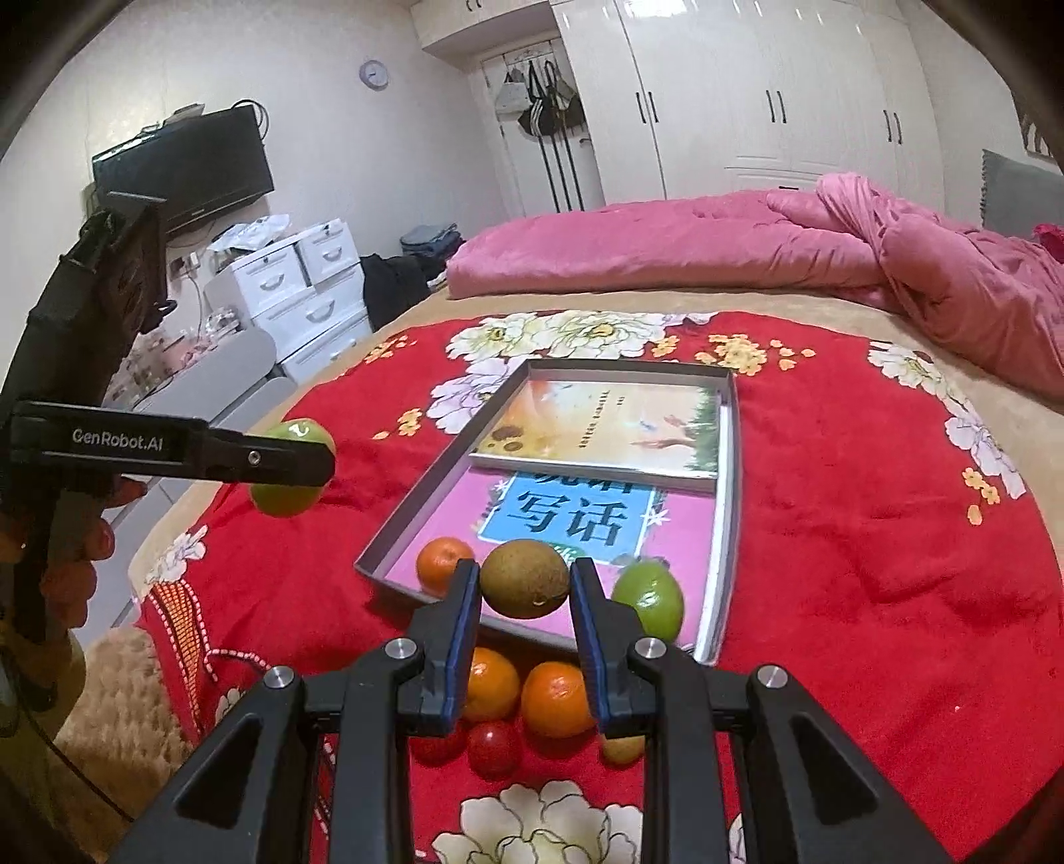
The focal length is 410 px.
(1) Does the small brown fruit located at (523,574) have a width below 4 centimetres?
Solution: Yes
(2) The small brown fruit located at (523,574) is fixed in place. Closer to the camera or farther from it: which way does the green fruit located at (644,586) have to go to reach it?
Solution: Closer
